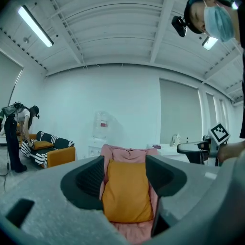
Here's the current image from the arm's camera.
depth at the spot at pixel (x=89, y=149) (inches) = 42
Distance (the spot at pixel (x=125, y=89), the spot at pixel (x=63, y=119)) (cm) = 176
